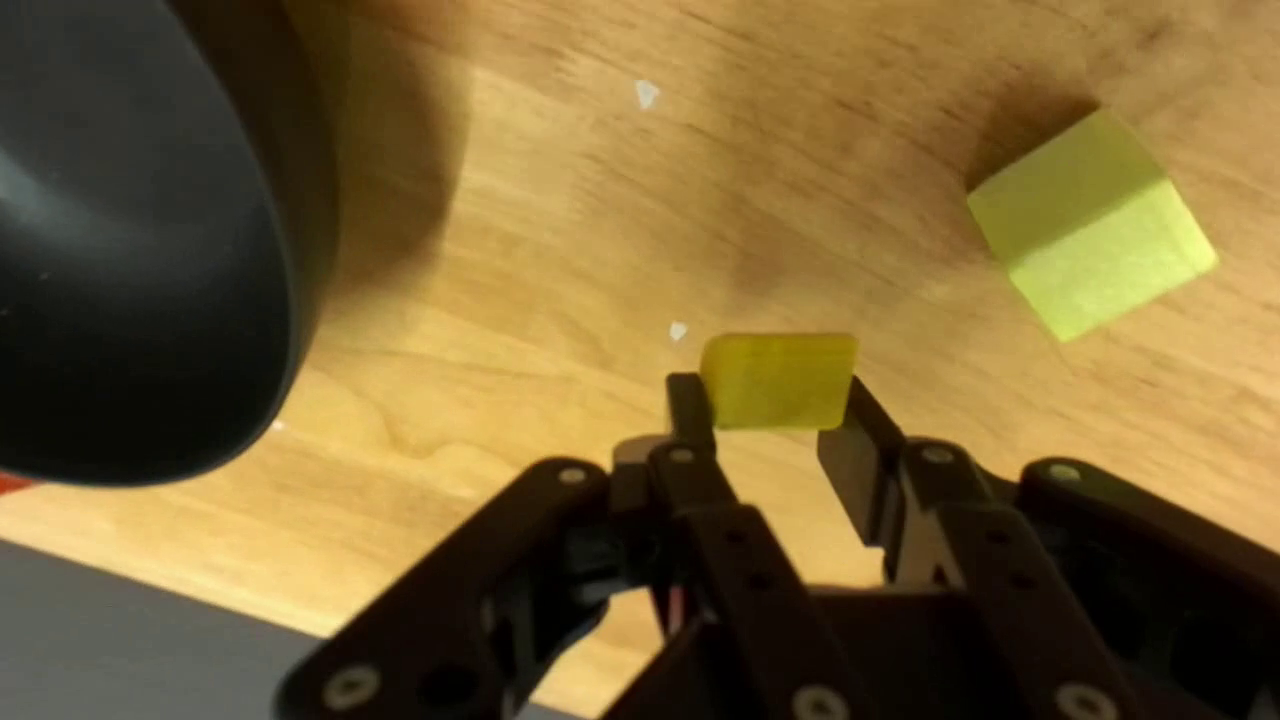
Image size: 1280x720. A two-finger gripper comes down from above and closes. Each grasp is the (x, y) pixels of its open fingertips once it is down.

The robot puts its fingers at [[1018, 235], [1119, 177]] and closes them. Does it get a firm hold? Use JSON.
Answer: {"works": false, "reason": "too_narrow"}

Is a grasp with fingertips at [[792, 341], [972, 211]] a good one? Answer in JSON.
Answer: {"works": false, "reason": "finger_hits_object"}

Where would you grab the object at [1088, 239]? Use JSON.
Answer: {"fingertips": [[956, 274], [1198, 128]]}

